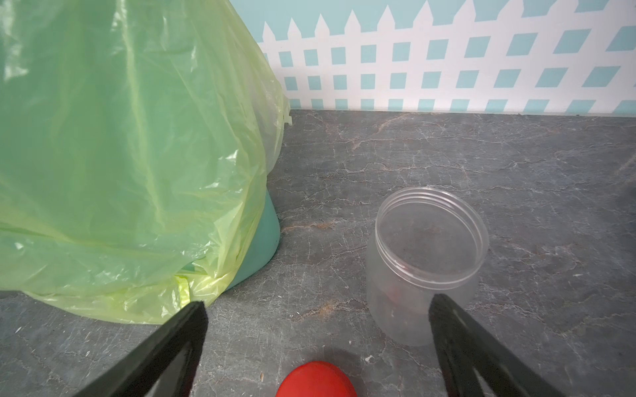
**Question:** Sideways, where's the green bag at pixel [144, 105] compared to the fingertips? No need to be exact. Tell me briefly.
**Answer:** About 9 centimeters to the left.

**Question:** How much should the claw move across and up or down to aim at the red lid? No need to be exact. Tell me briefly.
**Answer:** Shift 0 centimeters to the right and 12 centimeters down.

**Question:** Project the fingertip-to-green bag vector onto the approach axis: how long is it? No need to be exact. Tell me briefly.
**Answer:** 5 centimeters from the fingertips.

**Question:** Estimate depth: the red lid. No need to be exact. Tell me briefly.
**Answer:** That's 18 centimeters.

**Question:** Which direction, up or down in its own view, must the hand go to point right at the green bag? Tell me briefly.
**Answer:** Direction: up.

